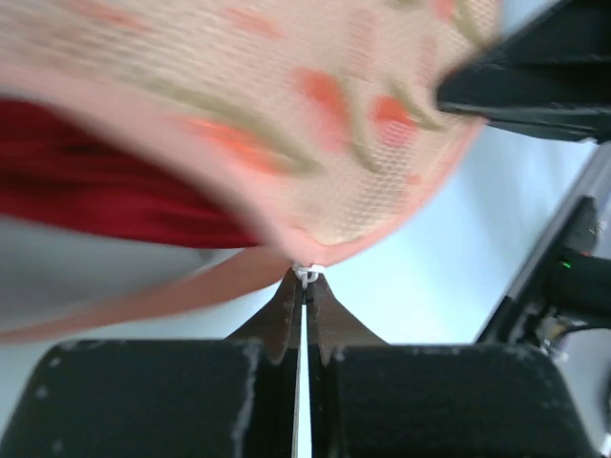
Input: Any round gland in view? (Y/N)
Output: N
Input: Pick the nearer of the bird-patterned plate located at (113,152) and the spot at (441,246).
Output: I don't see any bird-patterned plate in this image.
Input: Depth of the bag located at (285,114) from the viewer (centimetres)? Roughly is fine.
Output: Around 13 cm.
